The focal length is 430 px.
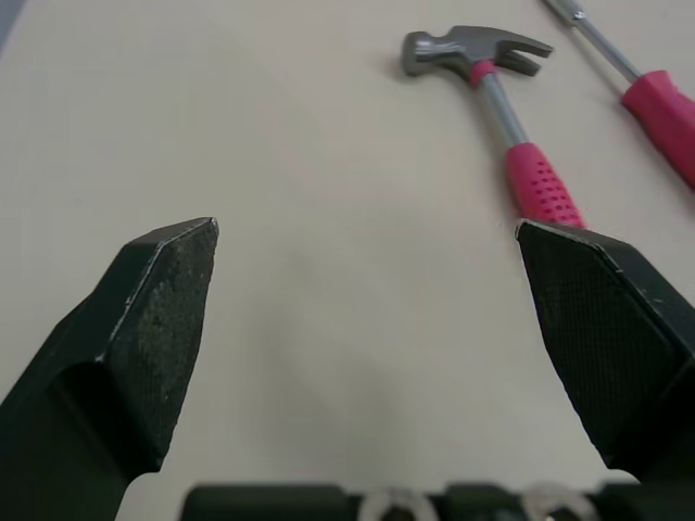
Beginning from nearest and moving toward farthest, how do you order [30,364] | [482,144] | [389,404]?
1. [30,364]
2. [389,404]
3. [482,144]

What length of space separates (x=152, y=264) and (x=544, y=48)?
0.240 m

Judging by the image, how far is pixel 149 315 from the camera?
6.2cm

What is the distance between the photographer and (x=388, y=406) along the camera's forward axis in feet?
0.395

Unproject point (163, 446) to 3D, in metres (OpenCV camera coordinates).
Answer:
(-0.029, 0.029, 0.067)

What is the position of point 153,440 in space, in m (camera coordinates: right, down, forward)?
(-0.029, 0.027, 0.063)

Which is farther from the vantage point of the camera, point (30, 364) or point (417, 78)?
point (417, 78)

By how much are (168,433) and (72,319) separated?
0.025 metres

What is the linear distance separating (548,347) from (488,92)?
161mm

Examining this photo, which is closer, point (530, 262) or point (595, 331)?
point (595, 331)

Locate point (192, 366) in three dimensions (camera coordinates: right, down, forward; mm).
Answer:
(-30, 20, 81)

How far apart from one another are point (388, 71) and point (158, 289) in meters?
0.194

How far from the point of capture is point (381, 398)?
0.401 feet

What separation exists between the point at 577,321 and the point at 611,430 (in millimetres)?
18

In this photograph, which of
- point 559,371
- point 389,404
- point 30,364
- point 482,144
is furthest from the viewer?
point 482,144

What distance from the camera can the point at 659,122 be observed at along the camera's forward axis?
21.3 centimetres

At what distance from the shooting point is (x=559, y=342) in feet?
0.263

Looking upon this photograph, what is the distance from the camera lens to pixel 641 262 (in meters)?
0.066

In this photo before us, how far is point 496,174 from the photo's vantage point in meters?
0.188

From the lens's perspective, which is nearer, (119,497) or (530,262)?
(119,497)

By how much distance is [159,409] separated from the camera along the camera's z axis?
66 millimetres

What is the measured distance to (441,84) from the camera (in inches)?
8.55

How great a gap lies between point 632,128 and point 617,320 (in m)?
0.196
